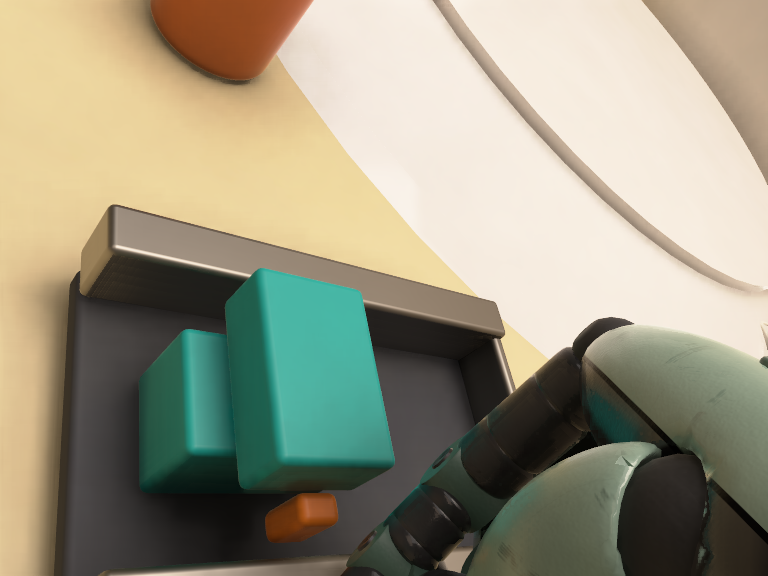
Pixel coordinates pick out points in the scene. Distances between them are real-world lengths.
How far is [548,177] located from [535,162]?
0.036 ft

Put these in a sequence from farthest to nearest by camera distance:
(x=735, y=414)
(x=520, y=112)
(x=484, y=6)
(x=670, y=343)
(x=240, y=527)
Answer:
1. (x=484, y=6)
2. (x=520, y=112)
3. (x=240, y=527)
4. (x=670, y=343)
5. (x=735, y=414)

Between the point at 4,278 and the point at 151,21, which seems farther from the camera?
the point at 151,21

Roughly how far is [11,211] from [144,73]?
8.5 cm

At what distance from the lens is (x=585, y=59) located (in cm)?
48.8

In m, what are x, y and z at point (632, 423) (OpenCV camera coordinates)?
(0.032, 0.018, 0.087)

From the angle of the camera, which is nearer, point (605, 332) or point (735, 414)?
point (735, 414)

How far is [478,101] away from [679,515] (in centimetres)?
32.0

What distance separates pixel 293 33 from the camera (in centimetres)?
31.7

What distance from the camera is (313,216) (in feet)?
0.864

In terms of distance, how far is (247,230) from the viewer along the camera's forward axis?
237 mm

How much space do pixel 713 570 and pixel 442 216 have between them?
25.8cm

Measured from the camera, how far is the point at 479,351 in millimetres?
244

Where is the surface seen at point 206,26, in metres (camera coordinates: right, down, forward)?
(-0.066, -0.097, 0.250)

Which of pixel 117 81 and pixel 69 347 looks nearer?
pixel 69 347

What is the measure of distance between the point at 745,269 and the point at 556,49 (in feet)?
0.657

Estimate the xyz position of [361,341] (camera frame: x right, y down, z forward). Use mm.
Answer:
(-5, 13, 159)

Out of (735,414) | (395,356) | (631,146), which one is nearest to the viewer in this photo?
(735,414)

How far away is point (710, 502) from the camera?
67 millimetres

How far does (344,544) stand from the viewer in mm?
182

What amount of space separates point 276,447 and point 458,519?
3.7cm

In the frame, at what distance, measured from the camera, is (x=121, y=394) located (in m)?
0.165

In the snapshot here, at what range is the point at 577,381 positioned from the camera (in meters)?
0.117
